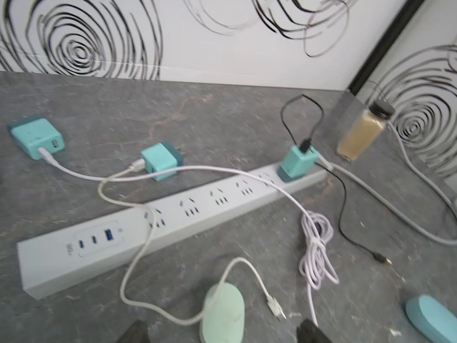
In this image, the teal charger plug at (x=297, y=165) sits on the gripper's right.
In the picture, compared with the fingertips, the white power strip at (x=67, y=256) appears higher.
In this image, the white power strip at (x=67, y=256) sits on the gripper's left.
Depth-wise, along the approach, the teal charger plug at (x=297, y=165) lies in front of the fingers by 22.3 cm.
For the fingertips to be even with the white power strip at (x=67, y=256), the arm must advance 9.5 cm.
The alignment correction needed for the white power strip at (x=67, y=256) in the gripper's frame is 13.9 cm left and 4.4 cm down.
